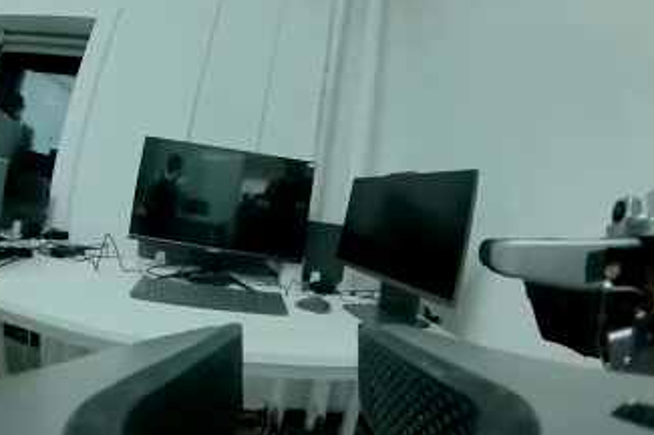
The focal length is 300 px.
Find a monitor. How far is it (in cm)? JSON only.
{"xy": [198, 198], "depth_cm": 101.9}
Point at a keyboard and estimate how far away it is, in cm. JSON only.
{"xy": [180, 295], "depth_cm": 76.3}
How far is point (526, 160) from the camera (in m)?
0.721
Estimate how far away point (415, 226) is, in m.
0.788
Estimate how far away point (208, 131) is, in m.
1.276
